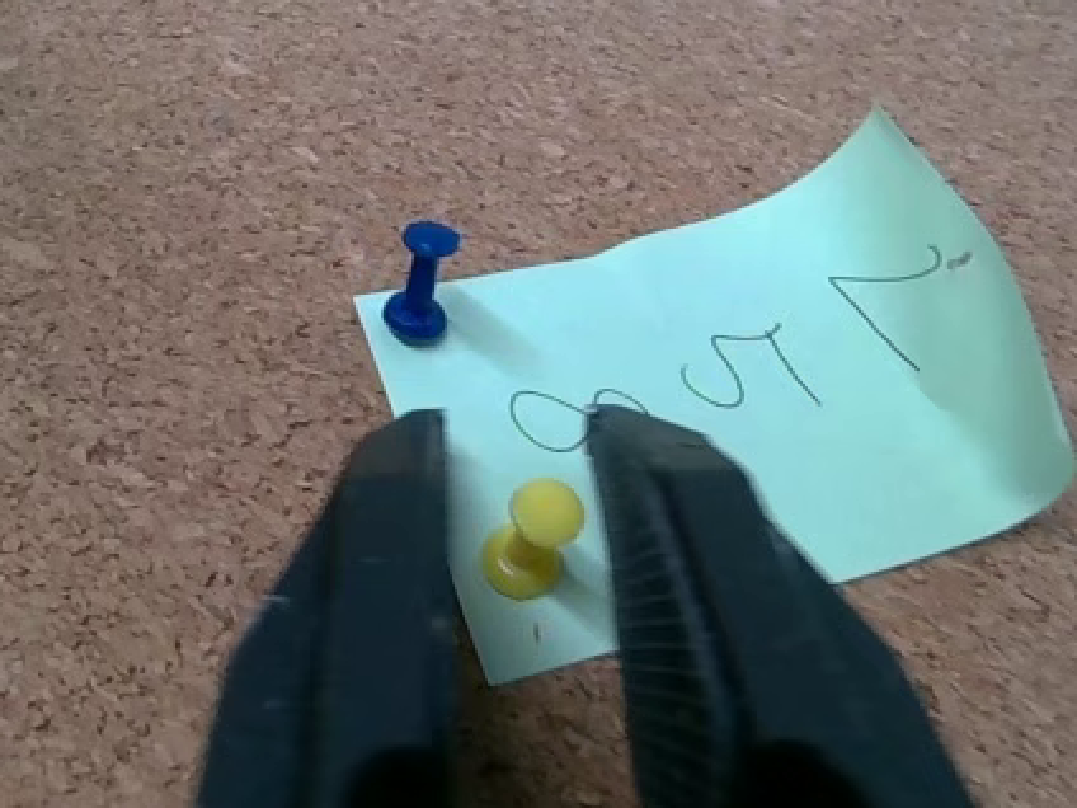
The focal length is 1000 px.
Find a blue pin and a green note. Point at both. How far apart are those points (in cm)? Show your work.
Blue pin: pixel (420, 283), depth ≈ 11.4 cm
Green note: pixel (740, 412), depth ≈ 11.3 cm
Gap in the image plane ≈ 3.9 cm
Depth gap = 11.4 - 11.3 = 0.1 cm
Distance = √(gap in the image plane² + depth gap²) = √(3.9² + 0.1²) = 3.9 cm
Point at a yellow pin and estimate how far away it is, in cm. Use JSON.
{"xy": [532, 539], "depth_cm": 8.9}
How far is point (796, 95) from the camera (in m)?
0.159
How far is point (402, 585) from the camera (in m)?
0.069
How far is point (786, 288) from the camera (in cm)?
12.7
